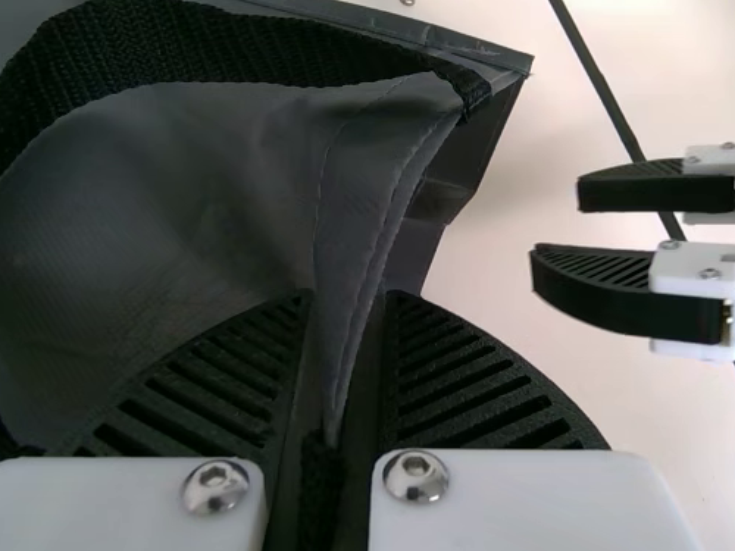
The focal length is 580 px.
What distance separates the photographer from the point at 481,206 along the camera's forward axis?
1.383ft

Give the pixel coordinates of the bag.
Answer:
(140, 221)

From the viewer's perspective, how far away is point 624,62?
1.750ft

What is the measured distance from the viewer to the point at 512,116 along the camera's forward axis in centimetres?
46.0

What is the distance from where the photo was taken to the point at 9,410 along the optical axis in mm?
254

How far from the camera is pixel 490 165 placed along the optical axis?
0.437 meters

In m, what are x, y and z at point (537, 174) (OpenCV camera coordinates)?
(0.136, -0.081, 0.451)

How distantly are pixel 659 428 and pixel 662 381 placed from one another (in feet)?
0.118

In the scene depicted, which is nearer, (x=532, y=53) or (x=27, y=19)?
(x=27, y=19)

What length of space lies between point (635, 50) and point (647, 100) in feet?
0.191

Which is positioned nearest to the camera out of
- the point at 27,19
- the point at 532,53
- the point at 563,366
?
the point at 27,19

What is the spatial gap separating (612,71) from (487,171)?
0.201 m

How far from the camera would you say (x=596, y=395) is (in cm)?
40.6

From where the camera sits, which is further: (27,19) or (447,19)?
(447,19)

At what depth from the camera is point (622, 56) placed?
53.6 centimetres

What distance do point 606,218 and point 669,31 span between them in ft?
0.876

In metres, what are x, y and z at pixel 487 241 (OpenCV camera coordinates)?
(0.087, -0.025, 0.414)

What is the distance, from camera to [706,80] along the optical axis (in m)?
0.572
